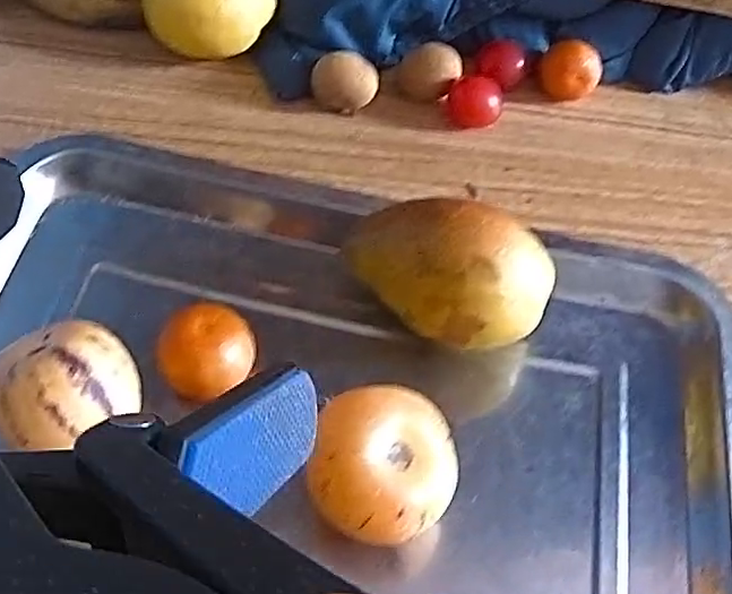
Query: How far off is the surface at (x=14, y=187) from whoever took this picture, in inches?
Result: Roughly 6.7 inches.
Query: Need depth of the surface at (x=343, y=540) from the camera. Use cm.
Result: Roughly 27.2 centimeters.
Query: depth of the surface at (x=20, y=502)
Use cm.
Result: Roughly 7.8 centimeters.
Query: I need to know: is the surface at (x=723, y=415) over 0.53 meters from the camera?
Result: No.
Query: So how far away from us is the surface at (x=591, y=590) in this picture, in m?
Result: Roughly 0.264 meters.
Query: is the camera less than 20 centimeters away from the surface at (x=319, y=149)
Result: No.
